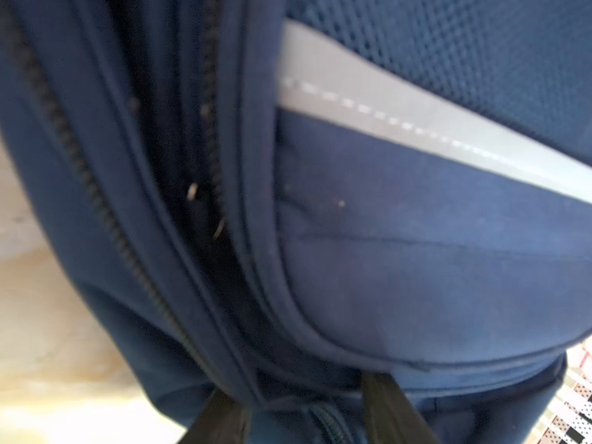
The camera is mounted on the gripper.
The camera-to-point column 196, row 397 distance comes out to 8.1cm.
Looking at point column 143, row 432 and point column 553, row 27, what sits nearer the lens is point column 553, row 27.
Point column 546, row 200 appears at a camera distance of 7.5cm.
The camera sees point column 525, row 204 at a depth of 7.2cm.
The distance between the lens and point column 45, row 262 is 6.5cm.
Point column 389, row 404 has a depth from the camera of 6.9cm.
